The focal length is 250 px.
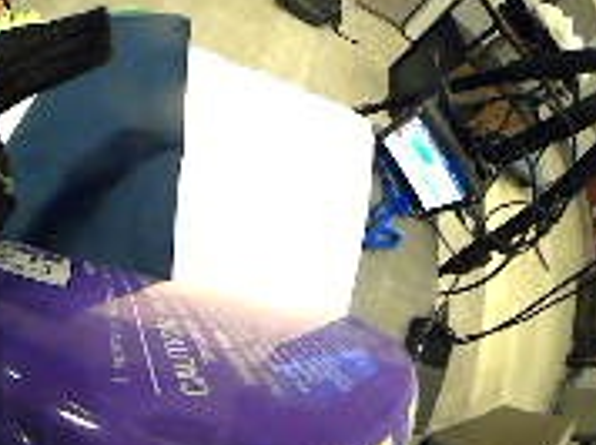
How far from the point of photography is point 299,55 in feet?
3.248

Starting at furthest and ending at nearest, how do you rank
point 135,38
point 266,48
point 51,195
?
point 266,48
point 135,38
point 51,195

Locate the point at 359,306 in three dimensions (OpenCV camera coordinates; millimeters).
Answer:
(72, 97, 283)

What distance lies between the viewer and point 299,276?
0.253 m

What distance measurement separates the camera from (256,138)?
10.51 inches

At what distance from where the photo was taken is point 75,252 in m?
0.172

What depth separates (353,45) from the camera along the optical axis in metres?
1.120

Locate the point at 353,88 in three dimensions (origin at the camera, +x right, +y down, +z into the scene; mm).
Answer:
(257, -602, 1045)

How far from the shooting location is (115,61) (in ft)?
0.576

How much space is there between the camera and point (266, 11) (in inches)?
38.94

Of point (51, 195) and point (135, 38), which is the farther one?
point (135, 38)

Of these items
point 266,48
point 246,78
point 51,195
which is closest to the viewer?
point 51,195

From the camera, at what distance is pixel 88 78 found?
0.520 feet

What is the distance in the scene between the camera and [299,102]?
298mm

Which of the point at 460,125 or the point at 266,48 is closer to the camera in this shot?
the point at 460,125

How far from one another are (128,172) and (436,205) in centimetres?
34.8

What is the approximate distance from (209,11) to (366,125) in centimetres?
111.4

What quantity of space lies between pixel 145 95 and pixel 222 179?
0.111 m

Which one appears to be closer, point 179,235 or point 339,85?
point 179,235

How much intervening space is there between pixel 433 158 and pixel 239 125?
0.225m

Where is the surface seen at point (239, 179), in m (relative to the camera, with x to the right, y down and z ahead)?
(-0.060, -0.044, 0.251)

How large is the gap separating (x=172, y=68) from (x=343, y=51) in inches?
45.83

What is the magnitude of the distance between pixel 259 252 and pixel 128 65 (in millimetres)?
227
